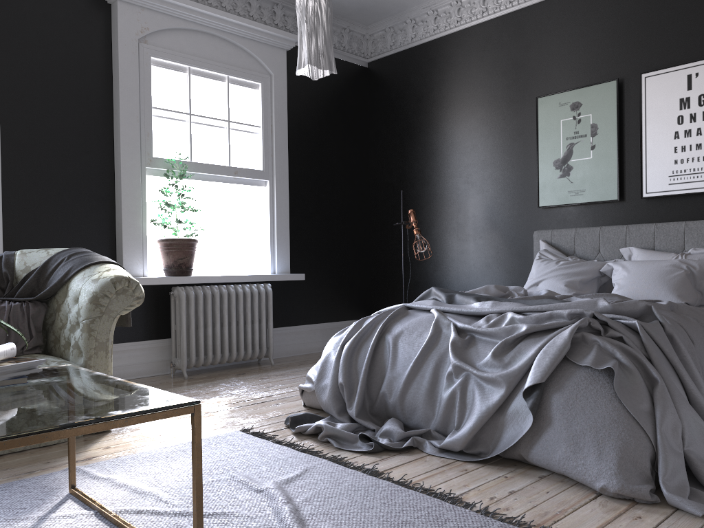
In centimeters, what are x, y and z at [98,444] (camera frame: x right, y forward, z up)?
(-142, 341, -94)

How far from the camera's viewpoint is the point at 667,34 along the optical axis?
5110 mm

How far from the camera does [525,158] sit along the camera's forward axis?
6.08 metres

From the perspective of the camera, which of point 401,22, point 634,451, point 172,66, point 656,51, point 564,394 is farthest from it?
point 401,22

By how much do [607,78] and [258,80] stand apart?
3.38 meters

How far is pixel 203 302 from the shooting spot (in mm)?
5577

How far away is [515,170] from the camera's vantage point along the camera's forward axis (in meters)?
6.16

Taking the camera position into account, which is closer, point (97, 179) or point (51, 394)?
point (51, 394)

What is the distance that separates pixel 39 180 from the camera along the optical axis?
496 centimetres

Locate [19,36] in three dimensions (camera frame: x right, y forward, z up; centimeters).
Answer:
(-265, 486, 191)

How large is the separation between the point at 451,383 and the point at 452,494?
0.77 meters

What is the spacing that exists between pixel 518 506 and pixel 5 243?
14.1 feet

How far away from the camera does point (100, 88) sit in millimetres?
5302

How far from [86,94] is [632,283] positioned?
4714 mm

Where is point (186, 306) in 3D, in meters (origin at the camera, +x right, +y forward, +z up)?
(-1.51, 5.57, -0.27)

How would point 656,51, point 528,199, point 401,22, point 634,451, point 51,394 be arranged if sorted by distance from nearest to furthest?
1. point 51,394
2. point 634,451
3. point 656,51
4. point 528,199
5. point 401,22

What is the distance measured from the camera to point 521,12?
607 centimetres

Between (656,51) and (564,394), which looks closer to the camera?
(564,394)

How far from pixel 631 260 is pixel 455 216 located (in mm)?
2232

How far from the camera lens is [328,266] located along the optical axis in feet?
23.5

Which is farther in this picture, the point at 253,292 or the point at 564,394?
the point at 253,292

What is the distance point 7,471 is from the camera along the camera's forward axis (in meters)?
2.98

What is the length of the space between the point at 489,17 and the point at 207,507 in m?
5.65
